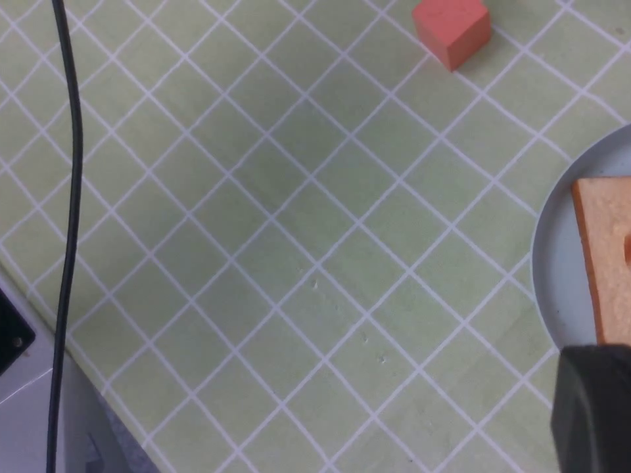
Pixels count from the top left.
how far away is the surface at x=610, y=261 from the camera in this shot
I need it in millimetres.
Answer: Somewhere near 328 mm.
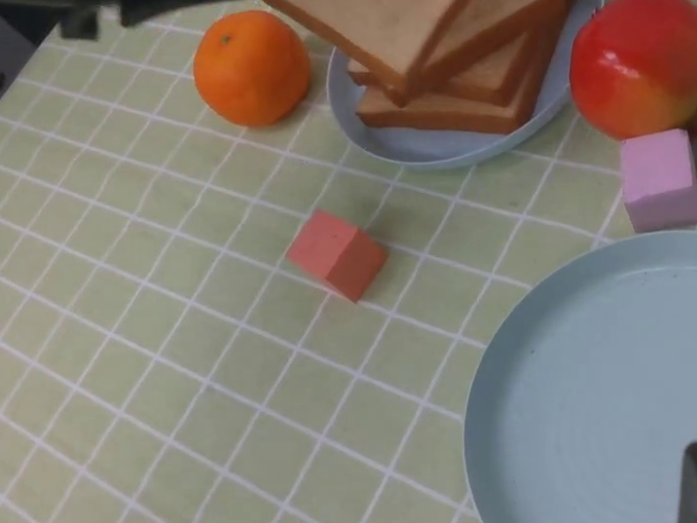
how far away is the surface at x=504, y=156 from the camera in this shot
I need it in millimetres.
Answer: Somewhere near 516 mm.
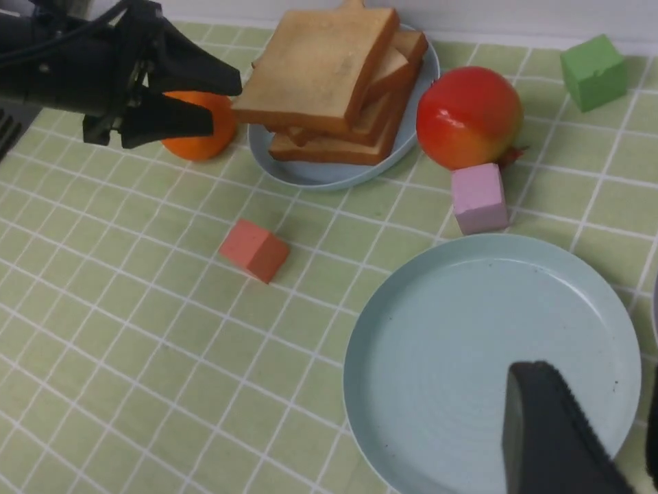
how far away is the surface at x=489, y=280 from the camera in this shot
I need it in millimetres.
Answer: Somewhere near 431 mm.
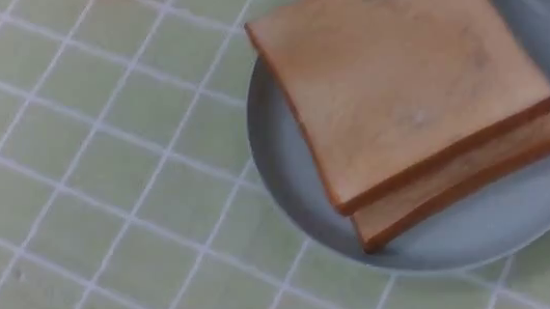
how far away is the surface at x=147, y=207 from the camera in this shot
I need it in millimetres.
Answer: Somewhere near 506 mm.
